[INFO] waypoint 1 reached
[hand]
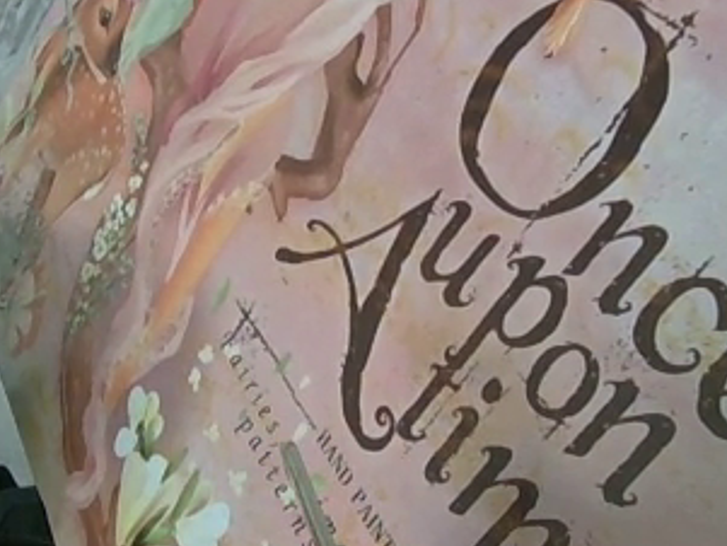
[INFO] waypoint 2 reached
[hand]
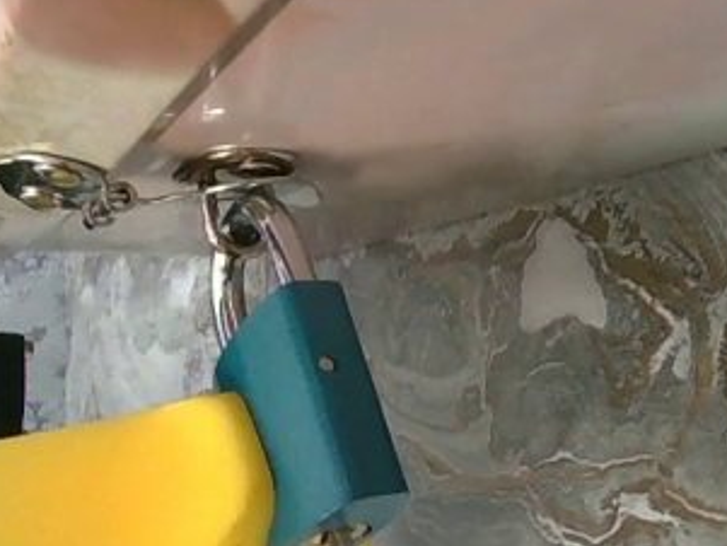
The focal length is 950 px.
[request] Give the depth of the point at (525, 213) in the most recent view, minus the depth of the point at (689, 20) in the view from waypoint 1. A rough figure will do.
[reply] 57 millimeters
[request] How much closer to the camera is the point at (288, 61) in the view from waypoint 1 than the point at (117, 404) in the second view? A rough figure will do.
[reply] 318 millimeters
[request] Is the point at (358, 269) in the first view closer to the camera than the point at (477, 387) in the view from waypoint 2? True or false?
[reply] true
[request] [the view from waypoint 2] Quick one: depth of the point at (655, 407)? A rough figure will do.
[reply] 126 millimeters
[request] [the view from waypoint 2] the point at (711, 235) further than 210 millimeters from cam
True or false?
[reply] false
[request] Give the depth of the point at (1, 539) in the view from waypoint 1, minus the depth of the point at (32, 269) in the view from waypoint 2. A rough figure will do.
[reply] -475 millimeters
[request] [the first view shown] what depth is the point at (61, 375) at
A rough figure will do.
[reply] 176 millimeters
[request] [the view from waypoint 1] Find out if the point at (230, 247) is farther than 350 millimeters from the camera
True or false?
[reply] false
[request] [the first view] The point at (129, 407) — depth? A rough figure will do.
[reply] 155 millimeters
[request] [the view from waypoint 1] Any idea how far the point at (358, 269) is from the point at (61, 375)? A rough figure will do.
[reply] 79 millimeters
